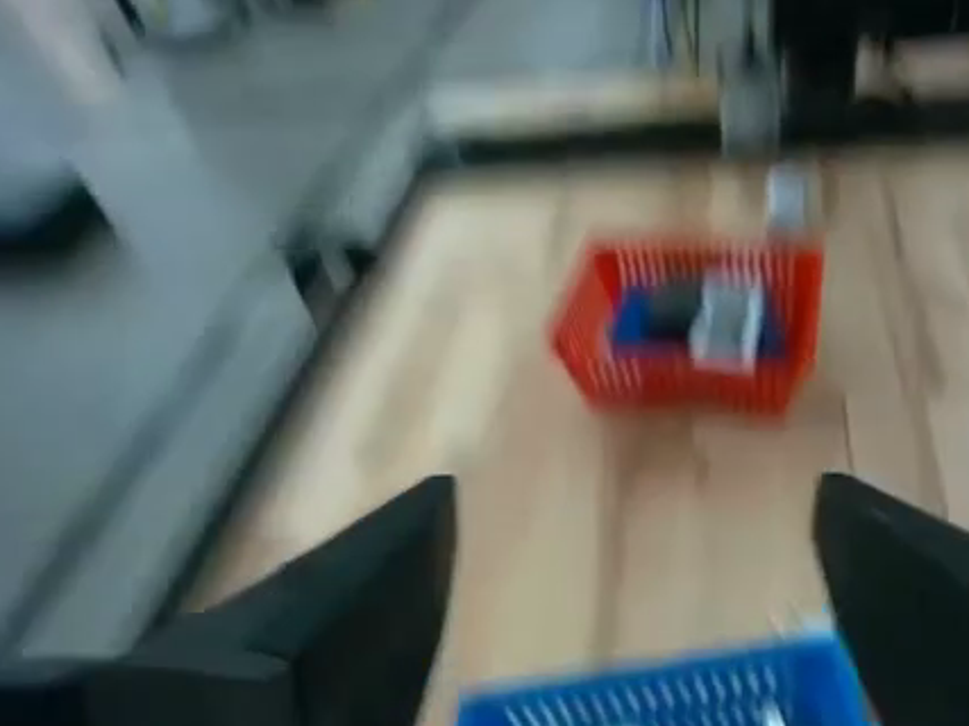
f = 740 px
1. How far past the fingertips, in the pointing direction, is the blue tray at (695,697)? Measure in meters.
About 0.138m
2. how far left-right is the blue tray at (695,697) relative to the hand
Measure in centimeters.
Right 3.9cm
